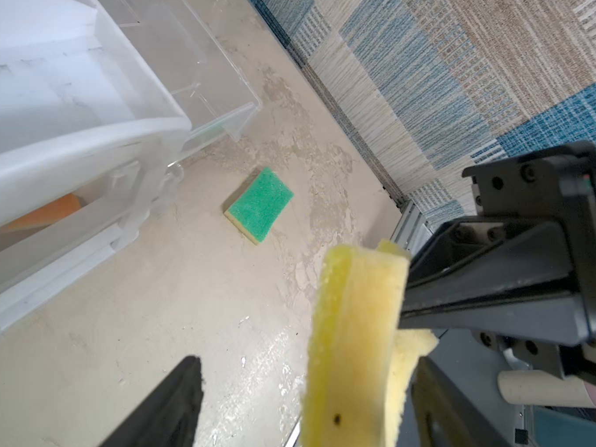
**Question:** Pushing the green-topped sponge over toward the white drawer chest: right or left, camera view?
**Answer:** Left

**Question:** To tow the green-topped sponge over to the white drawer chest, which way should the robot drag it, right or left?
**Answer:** Left

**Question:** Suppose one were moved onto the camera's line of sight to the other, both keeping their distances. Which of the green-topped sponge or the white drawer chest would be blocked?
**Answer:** The green-topped sponge

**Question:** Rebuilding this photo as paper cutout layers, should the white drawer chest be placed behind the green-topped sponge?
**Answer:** No

